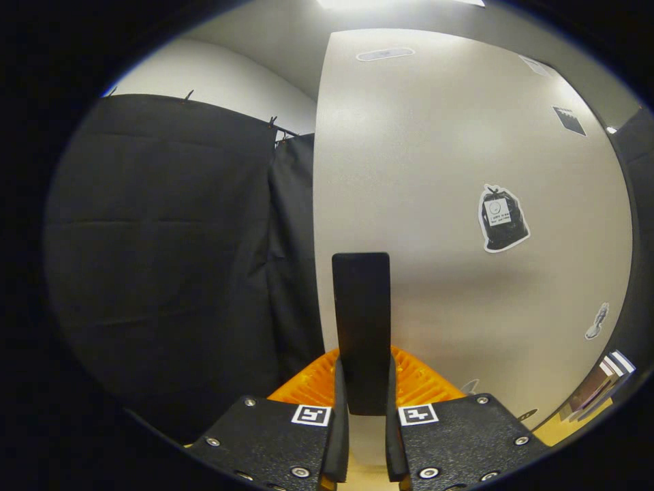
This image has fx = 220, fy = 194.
Give me the depth of the surface at column 456, row 328. (in centimeters) No need to be exact. Number only.
13
distance the surface at column 207, row 178 and the surface at column 260, row 348
(in centimeters) No need to be exact. Number only.
81
Depth of the surface at column 394, row 219 from the viewer, in centimeters? No need to be exact. Number only.
15
The surface at column 543, row 305 is it farther from camera than the surface at column 207, row 178?
no
How far off is the surface at column 456, row 328 from the surface at column 394, row 219, in centimeters? No need to be exact. Number only.
11
